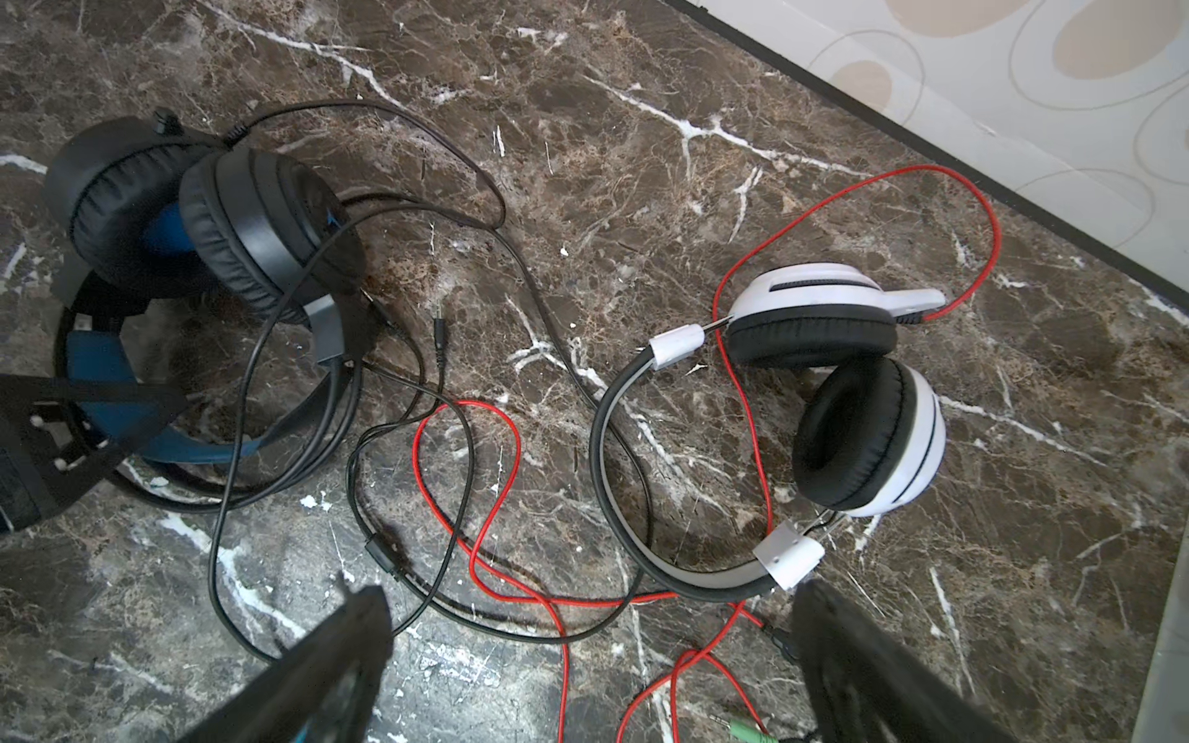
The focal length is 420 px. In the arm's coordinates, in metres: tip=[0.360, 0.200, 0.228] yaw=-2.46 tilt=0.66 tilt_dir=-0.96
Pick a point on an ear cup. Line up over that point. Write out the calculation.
Ear cup: pixel (856, 421)
Going straight down, the gripper lands at: (572, 498)
Gap right in the image ≈ 0.163 m
Gap up in the image ≈ 0.047 m
Image right, in the arm's axes = (cos(yaw), sin(yaw)) = (cos(-2.46), sin(-2.46)) = (-0.777, -0.630)
Image up, in the arm's axes = (-sin(yaw), cos(yaw)) = (0.630, -0.777)
Move = gap right × image right + gap up × image up = 0.163 × (-0.777, -0.630) + 0.047 × (0.630, -0.777) = (-0.097, -0.139) m
New position = tip + move = (0.360, 0.200) + (-0.097, -0.139) = (0.263, 0.061) m
Distance to move = √((-0.097)² + (-0.139)²) = 0.169 m
Lined up before moving (within 0.02 m)? 0.169 ≥ 0.02, so no
